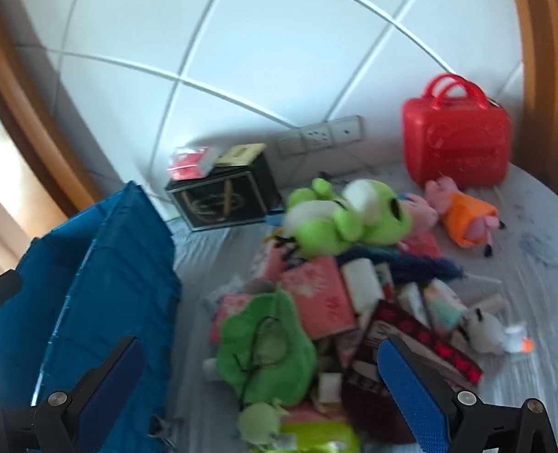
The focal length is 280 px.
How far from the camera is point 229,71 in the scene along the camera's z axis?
0.670 meters

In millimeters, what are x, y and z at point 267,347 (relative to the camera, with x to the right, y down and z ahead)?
(-17, 203, 445)

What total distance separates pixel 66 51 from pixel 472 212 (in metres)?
1.108

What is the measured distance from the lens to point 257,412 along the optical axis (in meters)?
0.350

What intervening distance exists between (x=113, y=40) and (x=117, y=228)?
1.812 feet

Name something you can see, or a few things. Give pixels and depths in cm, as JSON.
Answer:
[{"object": "black box", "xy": [222, 199], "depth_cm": 73.6}, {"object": "red case", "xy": [456, 139], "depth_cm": 54.0}, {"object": "pig plush", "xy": [465, 213], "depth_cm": 49.0}, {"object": "white plush", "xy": [493, 332], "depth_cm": 32.7}, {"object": "green frog plush", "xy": [341, 217], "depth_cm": 39.6}, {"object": "green leafy plush", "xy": [268, 350], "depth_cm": 44.0}]

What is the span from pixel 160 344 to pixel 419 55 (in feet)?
3.018

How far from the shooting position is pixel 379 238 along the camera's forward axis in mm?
414

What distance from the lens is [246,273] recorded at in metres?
0.646

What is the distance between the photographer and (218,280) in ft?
2.184

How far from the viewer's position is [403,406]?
80 mm

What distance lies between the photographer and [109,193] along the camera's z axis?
2.869ft

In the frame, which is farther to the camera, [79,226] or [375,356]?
[79,226]

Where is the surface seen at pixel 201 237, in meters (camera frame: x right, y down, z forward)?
(-0.234, 0.030, 0.833)

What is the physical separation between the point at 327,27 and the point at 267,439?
87.4 centimetres

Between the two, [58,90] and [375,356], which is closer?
[375,356]

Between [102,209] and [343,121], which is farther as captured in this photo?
[343,121]

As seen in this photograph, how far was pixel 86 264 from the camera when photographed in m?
0.352
